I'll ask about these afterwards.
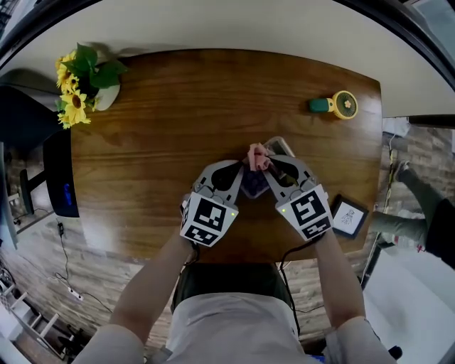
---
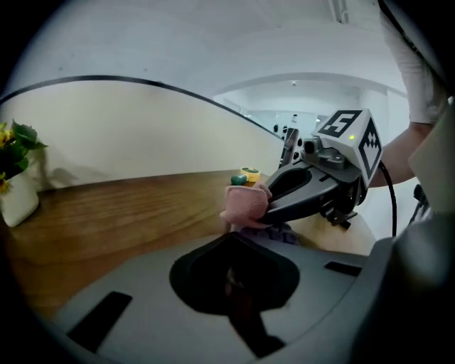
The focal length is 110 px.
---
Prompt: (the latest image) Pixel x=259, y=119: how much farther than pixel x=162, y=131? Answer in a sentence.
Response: It's 337.9 cm deeper.

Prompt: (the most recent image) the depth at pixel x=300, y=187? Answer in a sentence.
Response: That's 11.6 cm.

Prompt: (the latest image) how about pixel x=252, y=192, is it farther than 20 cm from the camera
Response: no

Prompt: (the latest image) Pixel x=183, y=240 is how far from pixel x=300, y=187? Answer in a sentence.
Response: It comes to 16.5 cm.

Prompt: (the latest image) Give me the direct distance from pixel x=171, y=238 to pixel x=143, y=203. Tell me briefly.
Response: About 10.2 cm.

